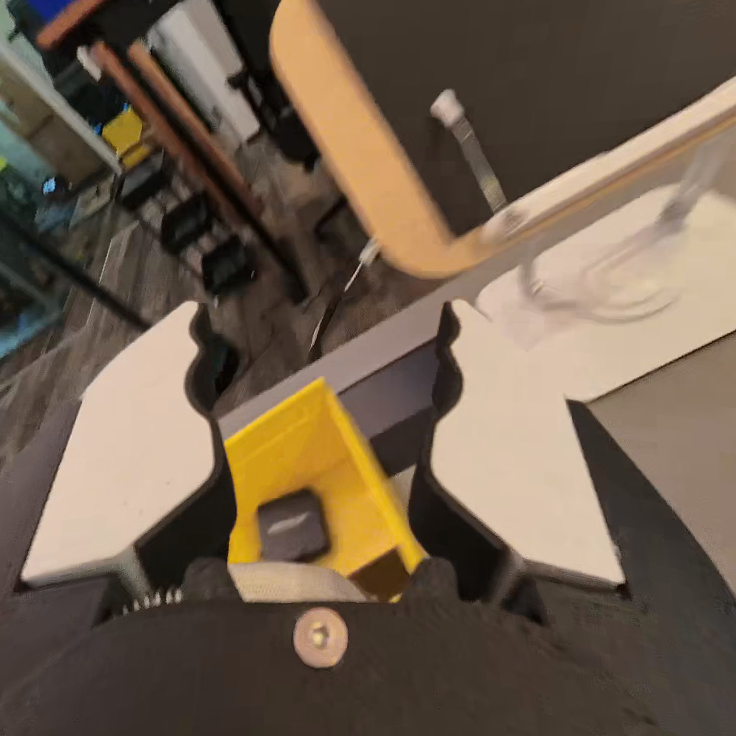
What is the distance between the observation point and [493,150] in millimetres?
273

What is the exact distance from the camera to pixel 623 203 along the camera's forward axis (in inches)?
18.22

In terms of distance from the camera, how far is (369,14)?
275mm

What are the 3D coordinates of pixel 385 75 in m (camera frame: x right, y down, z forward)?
(0.010, -0.197, 0.277)

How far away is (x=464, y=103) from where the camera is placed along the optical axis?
27.3cm

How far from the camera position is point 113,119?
161.70 inches

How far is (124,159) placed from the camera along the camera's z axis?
2429mm

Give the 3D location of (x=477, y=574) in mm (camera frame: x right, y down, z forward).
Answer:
(16, 31, 71)

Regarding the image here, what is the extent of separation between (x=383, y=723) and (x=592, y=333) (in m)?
0.404

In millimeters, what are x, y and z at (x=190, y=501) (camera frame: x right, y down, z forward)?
(-28, 21, 67)

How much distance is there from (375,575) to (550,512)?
261 millimetres

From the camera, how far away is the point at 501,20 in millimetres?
265

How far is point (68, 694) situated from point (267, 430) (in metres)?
0.336

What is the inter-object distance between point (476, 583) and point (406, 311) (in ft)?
1.490

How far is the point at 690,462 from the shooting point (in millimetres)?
321

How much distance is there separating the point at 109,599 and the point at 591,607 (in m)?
0.063

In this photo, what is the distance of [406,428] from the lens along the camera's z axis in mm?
427

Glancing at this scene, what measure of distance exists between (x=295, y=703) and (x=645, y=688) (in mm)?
39
